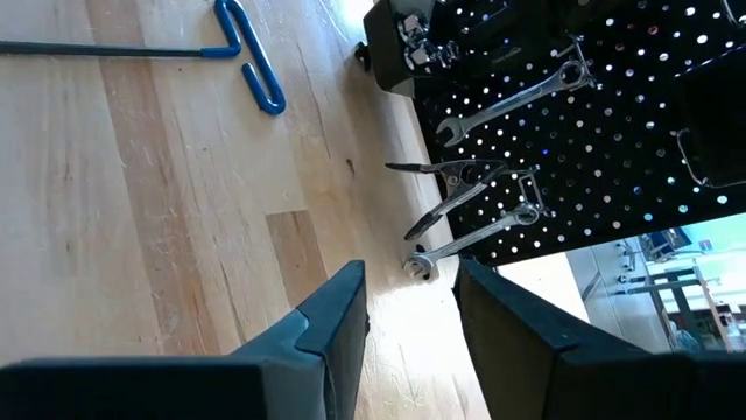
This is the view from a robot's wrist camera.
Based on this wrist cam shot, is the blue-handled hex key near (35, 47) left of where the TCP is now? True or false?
true
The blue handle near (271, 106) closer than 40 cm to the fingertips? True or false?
true
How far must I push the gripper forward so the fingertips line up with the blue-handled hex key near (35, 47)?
12.2 cm
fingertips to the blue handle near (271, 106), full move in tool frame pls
left: 10.1 cm, up: 2.8 cm, forward: 22.7 cm
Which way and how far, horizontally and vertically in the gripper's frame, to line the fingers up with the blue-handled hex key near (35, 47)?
left: 19.5 cm, up: 6.8 cm
